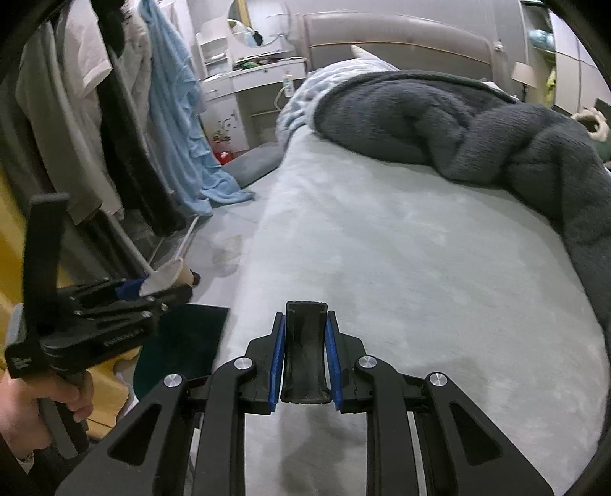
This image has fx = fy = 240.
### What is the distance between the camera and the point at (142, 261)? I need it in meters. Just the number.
0.746

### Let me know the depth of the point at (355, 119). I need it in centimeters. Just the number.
34.1

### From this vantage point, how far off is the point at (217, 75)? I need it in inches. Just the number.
46.6

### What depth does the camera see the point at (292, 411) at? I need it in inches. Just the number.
5.2

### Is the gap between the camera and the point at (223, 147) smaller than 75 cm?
Nope.

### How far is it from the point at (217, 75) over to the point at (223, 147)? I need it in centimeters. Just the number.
57.0

